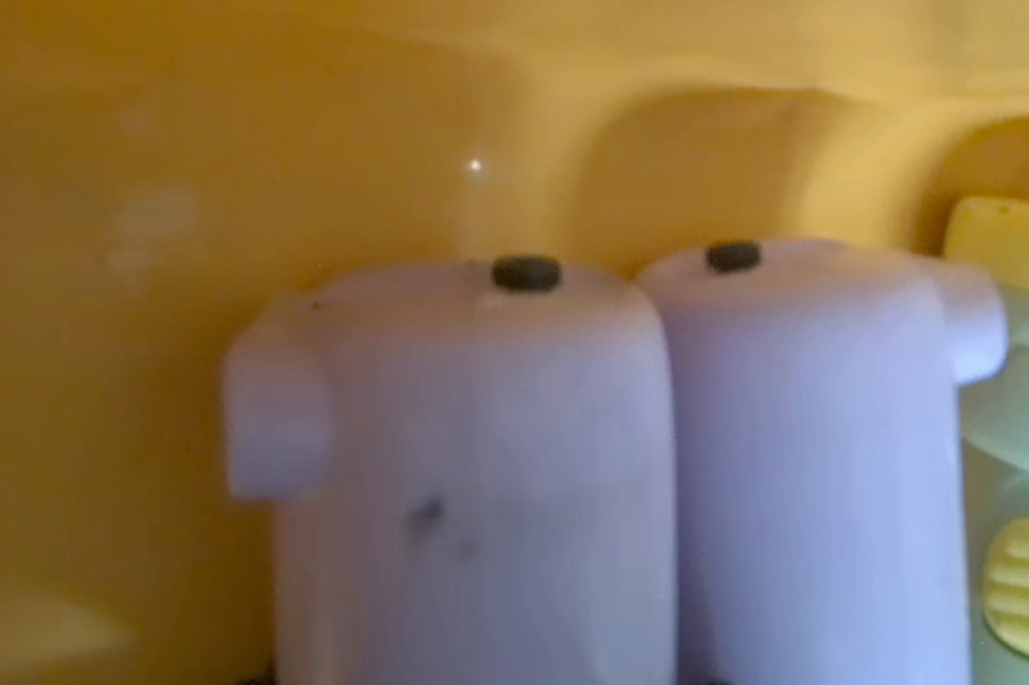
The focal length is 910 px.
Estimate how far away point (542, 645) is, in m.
0.074
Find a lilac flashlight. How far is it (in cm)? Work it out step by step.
Location: (472, 533)
Edge pixels: (278, 660), (673, 655)
Size in the image = sqrt((673 - 278)^2 + (660 - 655)^2) = 395 px
Actual size ≈ 3.5 cm
Distance = focal length * actual size / size in the image = 910 * 3.5 / 395 = 8.1 cm
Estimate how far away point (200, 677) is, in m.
0.096
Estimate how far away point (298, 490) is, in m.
0.077
